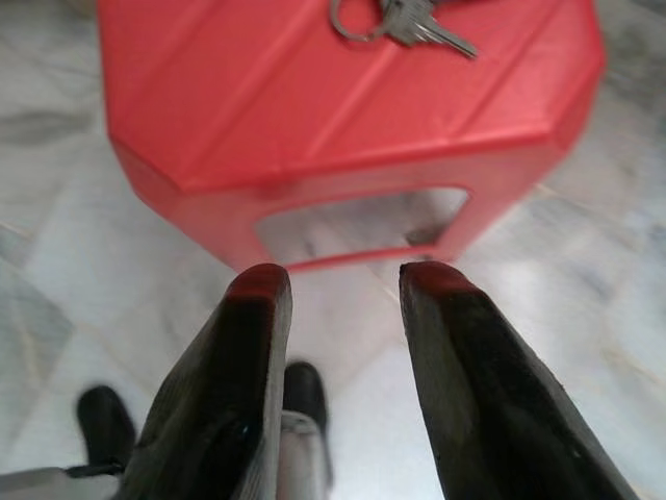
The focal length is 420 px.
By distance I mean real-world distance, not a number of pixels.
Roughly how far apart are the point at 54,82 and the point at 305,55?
2.710 feet

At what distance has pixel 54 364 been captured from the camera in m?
0.643

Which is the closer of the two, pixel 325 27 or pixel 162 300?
pixel 325 27

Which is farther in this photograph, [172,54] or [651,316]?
[651,316]

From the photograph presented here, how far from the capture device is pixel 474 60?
21.0cm

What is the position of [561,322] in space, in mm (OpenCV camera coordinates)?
(348, 118, 618)

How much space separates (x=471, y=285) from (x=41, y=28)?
107.0 cm

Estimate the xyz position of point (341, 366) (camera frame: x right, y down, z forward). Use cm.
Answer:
(2.0, 18.2, 62.1)

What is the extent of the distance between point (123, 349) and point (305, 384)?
28.8 cm

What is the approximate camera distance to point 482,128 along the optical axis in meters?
0.207

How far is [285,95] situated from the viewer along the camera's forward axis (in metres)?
0.215

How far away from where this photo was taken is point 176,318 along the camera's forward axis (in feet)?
2.103

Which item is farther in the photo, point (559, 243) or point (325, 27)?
point (559, 243)

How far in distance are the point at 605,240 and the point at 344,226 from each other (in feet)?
1.299

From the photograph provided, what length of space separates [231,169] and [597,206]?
62.4 centimetres

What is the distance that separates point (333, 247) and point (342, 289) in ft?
0.212

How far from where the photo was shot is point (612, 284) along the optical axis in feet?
2.035

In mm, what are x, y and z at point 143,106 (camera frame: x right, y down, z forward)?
(-98, -72, 221)

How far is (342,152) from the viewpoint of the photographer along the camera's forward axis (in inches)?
8.30

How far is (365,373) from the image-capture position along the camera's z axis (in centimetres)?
61.8

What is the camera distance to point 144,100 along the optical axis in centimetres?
22.1
